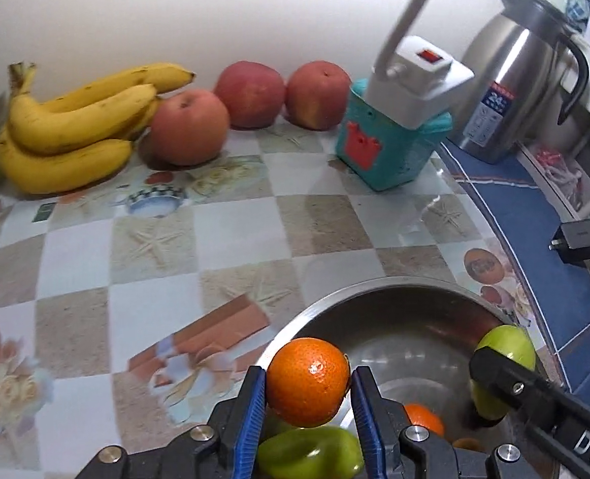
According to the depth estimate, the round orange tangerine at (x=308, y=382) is 10 centimetres from the camera.
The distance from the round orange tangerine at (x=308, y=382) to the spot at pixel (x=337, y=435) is 6 centimetres.
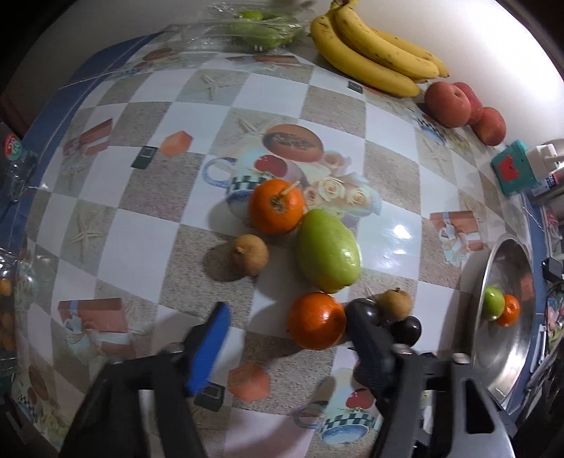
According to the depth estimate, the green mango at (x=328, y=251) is 12 centimetres from the camera.
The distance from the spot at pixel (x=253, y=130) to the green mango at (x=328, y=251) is 13 centimetres.
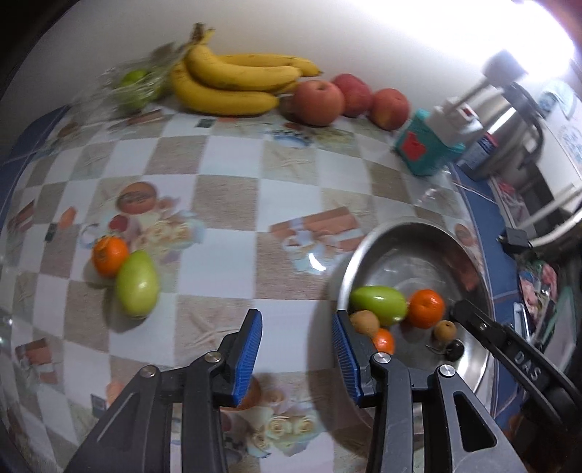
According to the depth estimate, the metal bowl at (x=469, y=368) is 19 centimetres from the camera.
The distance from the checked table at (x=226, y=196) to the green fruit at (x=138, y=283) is 12 centimetres.
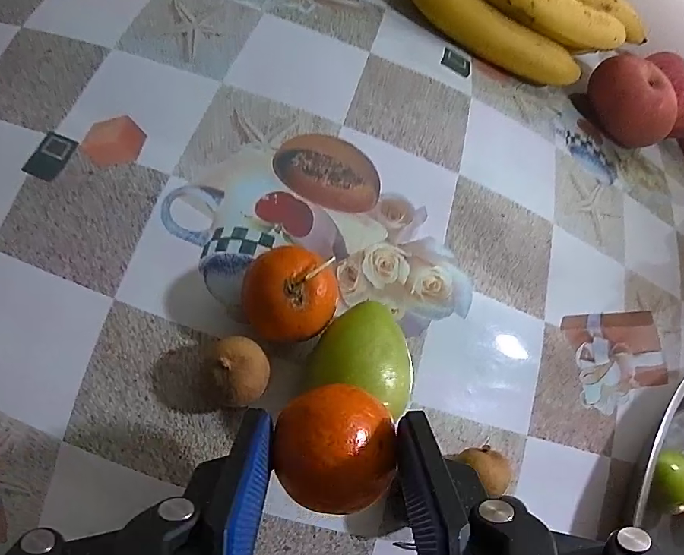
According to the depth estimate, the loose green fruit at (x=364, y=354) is 16 centimetres from the camera.
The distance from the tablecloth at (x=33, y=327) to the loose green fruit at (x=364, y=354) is 14 centimetres.
